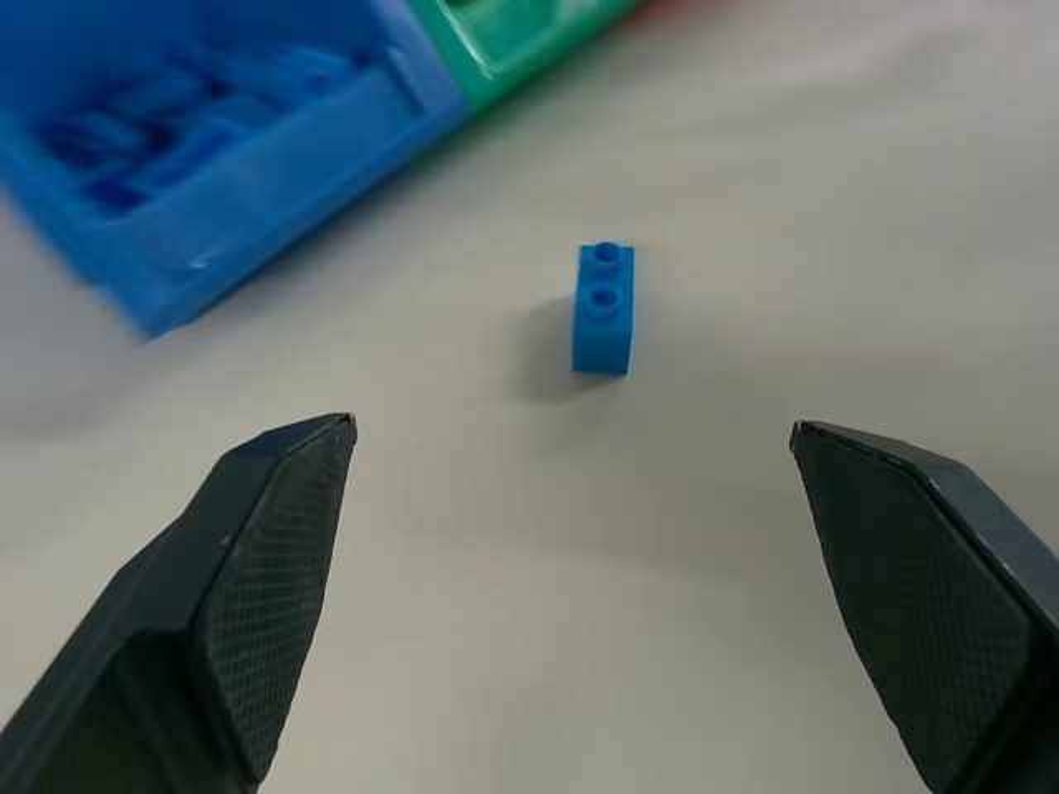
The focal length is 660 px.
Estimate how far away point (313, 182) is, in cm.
19.7
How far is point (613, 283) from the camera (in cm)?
18.3
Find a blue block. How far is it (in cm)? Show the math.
Pixel: (604, 305)
Edges: (575, 307), (633, 308)
Span in the image = √((633 - 575)² + (308 - 307)²) = 58 px
True span ≈ 1.6 cm
Depth = focal length × true span / span in the image = 660 × 1.6 / 58 = 18.2 cm
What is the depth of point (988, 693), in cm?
6.1
